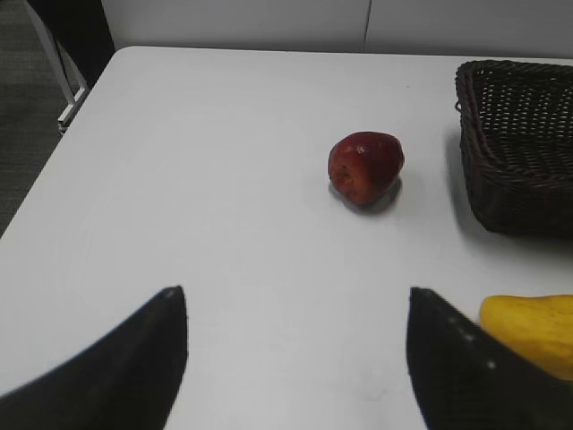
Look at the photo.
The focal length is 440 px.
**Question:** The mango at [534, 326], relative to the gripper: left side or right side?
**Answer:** right

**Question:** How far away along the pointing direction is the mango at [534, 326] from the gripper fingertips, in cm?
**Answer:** 16.8

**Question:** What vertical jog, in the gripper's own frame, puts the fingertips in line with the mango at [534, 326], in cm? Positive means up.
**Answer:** -12.8

